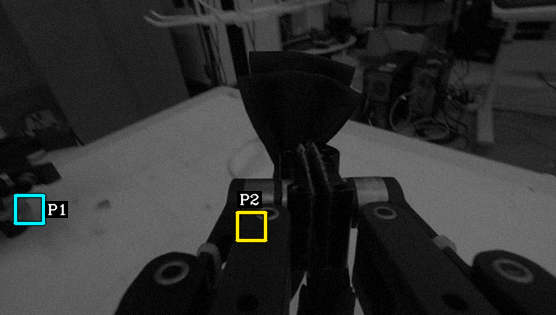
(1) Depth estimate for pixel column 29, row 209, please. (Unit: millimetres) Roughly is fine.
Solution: 369
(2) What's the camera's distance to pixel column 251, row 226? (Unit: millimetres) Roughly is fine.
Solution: 65
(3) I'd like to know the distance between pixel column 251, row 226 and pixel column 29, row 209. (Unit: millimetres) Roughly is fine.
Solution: 443
